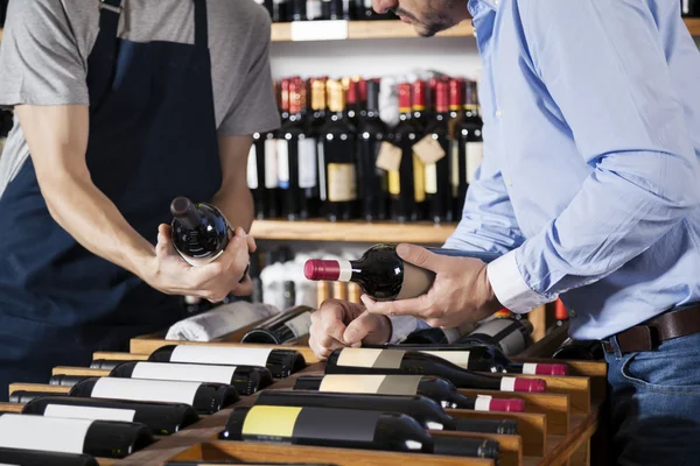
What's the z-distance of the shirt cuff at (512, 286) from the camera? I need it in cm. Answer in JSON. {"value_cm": 183.7}
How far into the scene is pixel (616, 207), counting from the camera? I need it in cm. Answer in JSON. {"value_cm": 175.3}
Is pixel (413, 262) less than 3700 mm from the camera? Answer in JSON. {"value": true}
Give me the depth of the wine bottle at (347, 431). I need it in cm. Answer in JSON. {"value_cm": 159.4}
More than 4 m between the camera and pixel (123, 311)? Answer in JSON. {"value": false}
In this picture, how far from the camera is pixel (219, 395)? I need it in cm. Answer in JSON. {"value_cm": 177.0}
